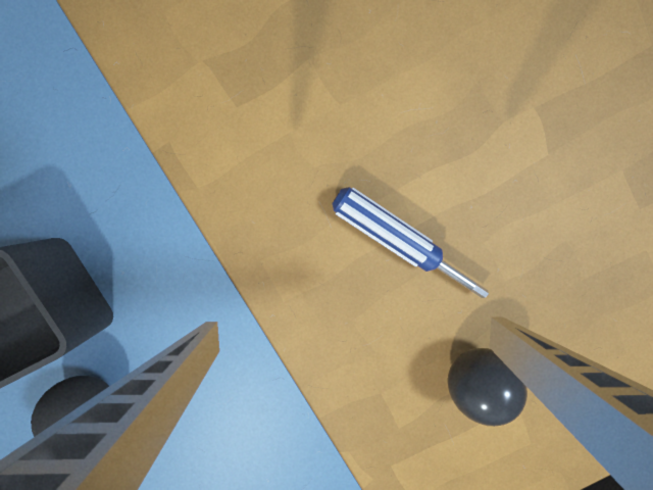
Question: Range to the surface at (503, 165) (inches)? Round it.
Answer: about 8 inches

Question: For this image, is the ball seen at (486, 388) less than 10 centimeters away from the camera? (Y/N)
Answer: N

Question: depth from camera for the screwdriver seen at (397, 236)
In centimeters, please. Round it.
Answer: about 20 centimeters

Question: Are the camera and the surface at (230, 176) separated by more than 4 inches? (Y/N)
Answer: Y

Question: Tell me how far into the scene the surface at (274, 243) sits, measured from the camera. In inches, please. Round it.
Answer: about 8 inches

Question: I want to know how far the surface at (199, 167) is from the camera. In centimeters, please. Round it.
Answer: about 21 centimeters

